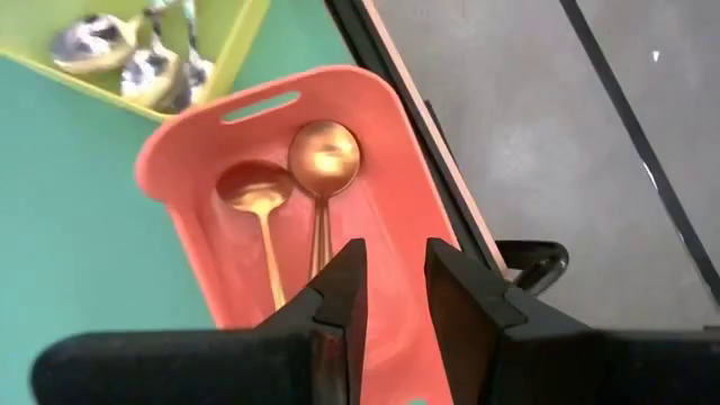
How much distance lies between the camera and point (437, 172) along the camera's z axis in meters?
0.279

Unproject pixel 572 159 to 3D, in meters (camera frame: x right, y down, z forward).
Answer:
(0.773, -0.152, 1.311)

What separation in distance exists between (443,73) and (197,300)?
45.69 inches

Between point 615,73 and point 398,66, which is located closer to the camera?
point 398,66

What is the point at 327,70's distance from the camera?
0.199 metres

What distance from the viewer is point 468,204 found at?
0.901ft

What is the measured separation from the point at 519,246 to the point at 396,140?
16.5 centimetres

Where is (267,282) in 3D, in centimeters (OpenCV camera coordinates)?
(-6.4, 5.7, 25.2)

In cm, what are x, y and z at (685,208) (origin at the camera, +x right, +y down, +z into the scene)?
(129.8, 3.2, 142.9)

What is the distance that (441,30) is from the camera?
4.045ft

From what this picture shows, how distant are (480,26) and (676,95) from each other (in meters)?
0.907

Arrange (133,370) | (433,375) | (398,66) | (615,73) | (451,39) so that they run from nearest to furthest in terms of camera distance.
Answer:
(133,370), (433,375), (398,66), (451,39), (615,73)

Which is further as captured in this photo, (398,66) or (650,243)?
(650,243)

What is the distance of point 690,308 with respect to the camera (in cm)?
139.6

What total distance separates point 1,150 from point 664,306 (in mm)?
1848

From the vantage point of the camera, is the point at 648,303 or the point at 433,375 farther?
the point at 648,303

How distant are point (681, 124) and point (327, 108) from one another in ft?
5.977

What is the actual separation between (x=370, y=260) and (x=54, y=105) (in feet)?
0.783

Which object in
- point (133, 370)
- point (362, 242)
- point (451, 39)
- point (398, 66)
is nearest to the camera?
point (133, 370)

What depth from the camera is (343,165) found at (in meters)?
0.251

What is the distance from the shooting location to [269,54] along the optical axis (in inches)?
10.72

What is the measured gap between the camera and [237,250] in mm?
249

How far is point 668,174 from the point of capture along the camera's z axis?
1424mm
